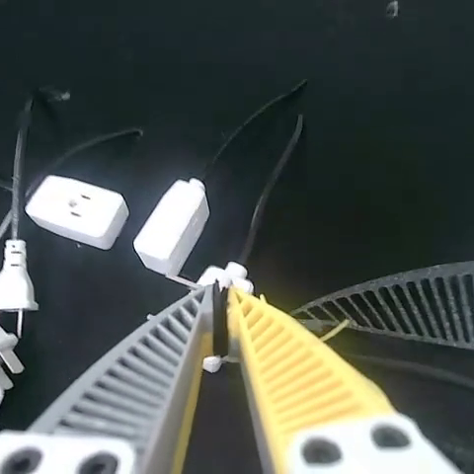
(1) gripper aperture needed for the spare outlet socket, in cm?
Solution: 3.3
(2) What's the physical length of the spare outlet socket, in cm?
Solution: 5.3
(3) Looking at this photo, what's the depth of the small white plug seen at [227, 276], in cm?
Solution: 24.1
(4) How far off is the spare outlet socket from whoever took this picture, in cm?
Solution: 25.3
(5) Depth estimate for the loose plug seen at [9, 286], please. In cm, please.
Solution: 23.5
